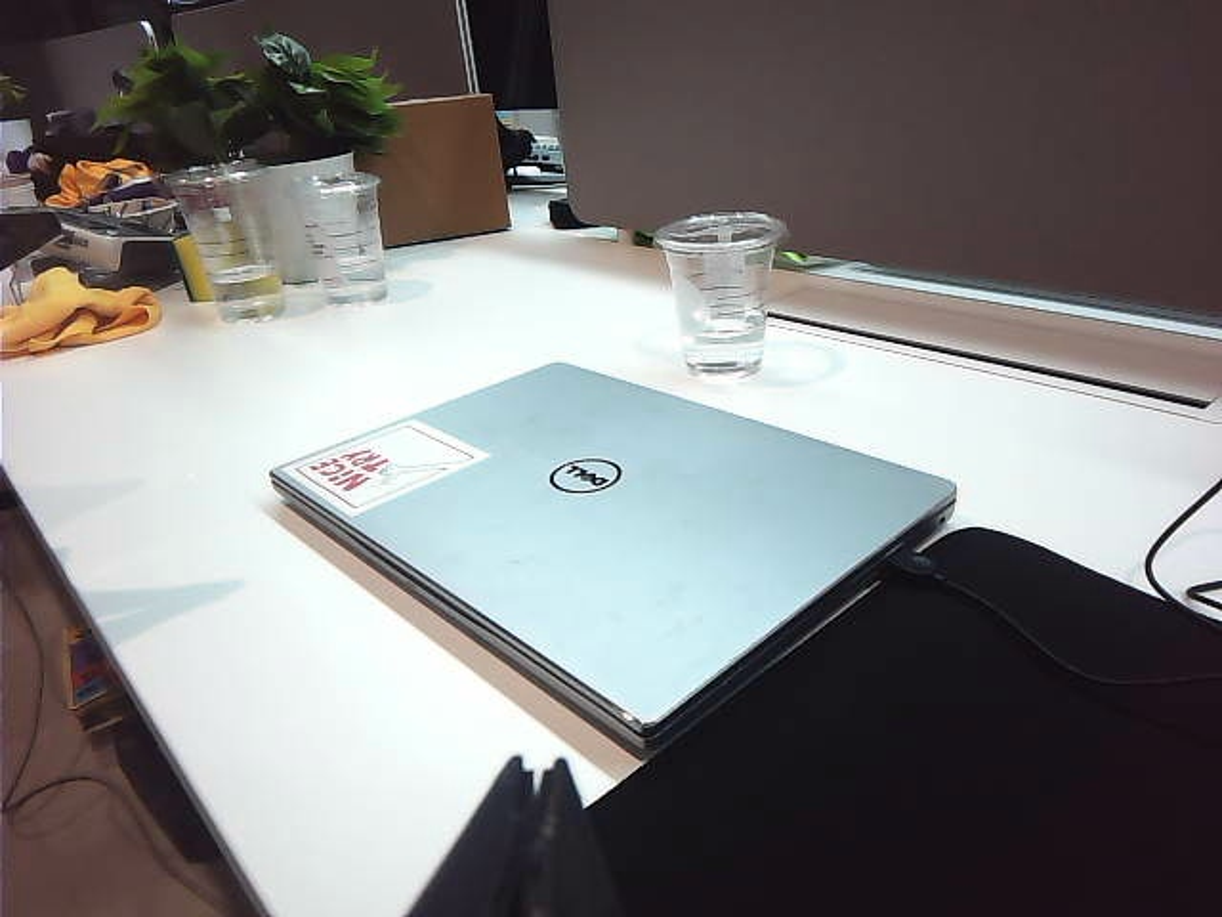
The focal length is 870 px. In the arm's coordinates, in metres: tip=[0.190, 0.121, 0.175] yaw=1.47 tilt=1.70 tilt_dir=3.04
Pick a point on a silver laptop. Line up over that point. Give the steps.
Silver laptop: at (642, 543)
Going straight down, the gripper lands: below the image
Offset right in the image ≈ 0.006 m
Offset up in the image ≈ 0.288 m
Image right, in the arm's axes = (cos(yaw), sin(yaw)) = (cos(1.47), sin(1.47)) = (0.101, 0.995)
Image up, in the arm's axes = (-sin(yaw), cos(yaw)) = (-0.995, 0.101)
Move = offset right * image right + offset up * image up = 0.006 * (0.101, 0.995) + 0.288 * (-0.995, 0.101) = (-0.286, 0.035) m
Target = tip + move = (0.190, 0.121) + (-0.286, 0.035) = (-0.096, 0.156) m
Distance to move = sqrt((-0.286)^2 + 0.035^2) = 0.288 m
Lined up to begin with (within 0.02 m)? 0.288 >= 0.02, so no
